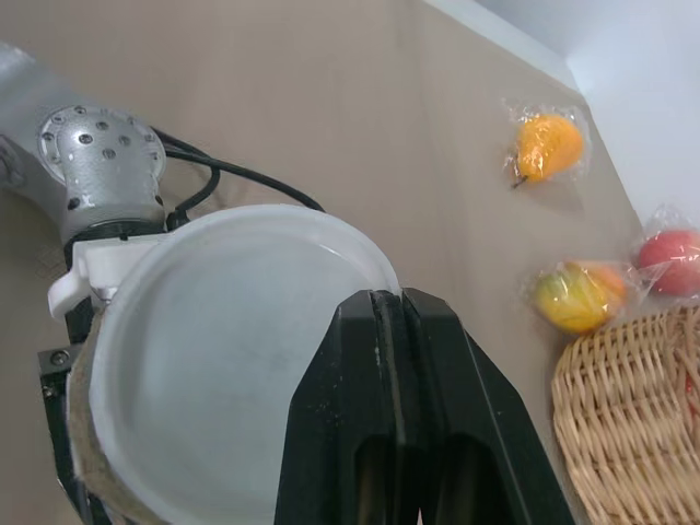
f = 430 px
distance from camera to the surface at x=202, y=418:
9.3 centimetres
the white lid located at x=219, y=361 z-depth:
9.9 centimetres
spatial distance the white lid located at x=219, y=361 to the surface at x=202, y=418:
1.3 centimetres
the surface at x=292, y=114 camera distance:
37.3 centimetres
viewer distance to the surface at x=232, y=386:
9.8 centimetres
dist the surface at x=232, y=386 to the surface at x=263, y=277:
2.6 centimetres
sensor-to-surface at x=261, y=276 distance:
10.6 centimetres
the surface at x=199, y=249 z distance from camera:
9.9 centimetres
